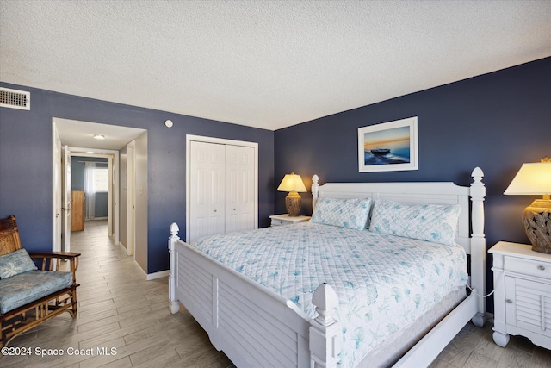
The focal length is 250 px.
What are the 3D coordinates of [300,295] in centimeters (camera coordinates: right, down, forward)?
(13, 58, 130)

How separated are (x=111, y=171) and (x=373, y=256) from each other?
635 centimetres

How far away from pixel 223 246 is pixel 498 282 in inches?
91.6

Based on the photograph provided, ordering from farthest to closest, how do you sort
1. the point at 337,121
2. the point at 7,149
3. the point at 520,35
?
the point at 337,121 > the point at 7,149 > the point at 520,35

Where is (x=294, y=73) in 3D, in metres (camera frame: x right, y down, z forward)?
(0.18, -1.07, 2.42)

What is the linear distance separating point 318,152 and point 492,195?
2.29 meters

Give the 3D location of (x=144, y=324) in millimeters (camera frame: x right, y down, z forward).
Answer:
(-1237, 1323, 2357)

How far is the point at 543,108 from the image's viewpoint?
216cm

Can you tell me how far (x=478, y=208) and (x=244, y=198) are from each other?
3.33 metres

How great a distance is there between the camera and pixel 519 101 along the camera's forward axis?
2.28m

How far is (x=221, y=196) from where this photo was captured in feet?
14.0

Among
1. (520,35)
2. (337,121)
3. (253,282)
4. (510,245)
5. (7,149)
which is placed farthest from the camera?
(337,121)

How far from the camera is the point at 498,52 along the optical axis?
6.70 feet

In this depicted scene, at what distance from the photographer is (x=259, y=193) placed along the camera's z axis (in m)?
4.81

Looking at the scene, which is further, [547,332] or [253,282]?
[547,332]

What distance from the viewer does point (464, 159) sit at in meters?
2.59

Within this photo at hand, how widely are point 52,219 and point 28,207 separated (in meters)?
0.24

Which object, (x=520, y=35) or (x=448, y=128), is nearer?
(x=520, y=35)

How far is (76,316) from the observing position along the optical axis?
2490 mm

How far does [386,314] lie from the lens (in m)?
1.39

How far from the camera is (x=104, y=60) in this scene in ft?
7.04

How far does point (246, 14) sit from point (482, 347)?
10.1 feet

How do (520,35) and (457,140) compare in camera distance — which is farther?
(457,140)
